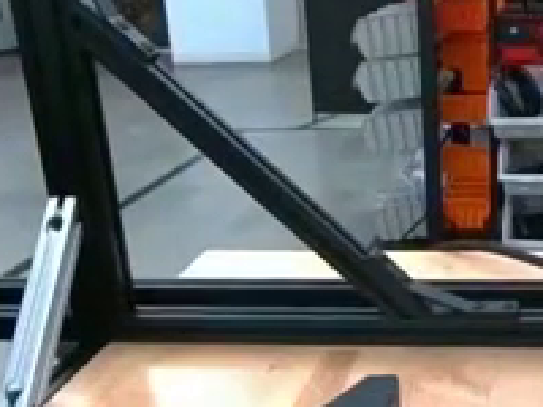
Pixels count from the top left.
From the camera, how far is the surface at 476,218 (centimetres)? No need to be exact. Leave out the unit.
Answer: 265
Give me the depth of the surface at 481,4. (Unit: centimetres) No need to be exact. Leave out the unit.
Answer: 245
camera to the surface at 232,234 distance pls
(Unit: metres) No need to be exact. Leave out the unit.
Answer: 3.35
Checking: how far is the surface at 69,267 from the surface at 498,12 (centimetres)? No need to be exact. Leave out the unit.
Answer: 207
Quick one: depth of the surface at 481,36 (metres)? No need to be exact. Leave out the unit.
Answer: 2.47
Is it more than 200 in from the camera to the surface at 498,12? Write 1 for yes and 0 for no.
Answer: 0
